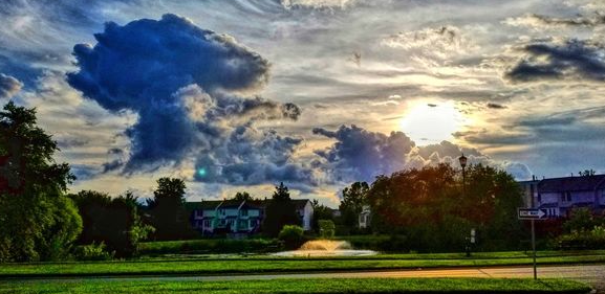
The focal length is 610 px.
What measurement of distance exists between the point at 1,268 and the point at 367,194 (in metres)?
47.8

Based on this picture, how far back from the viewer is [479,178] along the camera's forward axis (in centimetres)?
6216

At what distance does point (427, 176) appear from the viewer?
63598 mm

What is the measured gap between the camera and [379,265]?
1104 inches

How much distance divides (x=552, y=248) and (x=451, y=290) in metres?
30.5

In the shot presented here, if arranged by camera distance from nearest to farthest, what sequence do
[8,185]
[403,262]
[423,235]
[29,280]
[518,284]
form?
1. [518,284]
2. [29,280]
3. [403,262]
4. [8,185]
5. [423,235]

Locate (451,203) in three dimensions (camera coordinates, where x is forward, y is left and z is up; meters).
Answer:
(57.83, -14.04, -5.34)

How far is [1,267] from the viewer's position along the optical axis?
105 feet

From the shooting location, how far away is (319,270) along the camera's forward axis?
26.9 m

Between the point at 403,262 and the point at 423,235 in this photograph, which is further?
the point at 423,235

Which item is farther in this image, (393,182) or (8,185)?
(393,182)

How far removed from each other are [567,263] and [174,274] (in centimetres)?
1755

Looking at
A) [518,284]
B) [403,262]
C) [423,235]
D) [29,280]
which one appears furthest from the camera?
[423,235]

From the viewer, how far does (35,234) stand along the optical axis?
46814 millimetres

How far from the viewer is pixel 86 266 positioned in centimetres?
3098

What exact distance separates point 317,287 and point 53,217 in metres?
40.0

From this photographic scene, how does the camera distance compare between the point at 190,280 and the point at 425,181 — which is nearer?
the point at 190,280

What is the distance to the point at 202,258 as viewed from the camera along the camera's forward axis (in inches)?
1655

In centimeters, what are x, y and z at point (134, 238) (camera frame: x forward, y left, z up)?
(6651, 1813, -986)

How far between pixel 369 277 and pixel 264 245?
50739mm

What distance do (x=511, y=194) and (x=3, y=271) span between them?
4947 centimetres

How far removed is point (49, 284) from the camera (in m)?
21.8

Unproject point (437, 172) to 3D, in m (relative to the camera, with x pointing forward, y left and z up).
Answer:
(63.47, -13.99, -2.60)
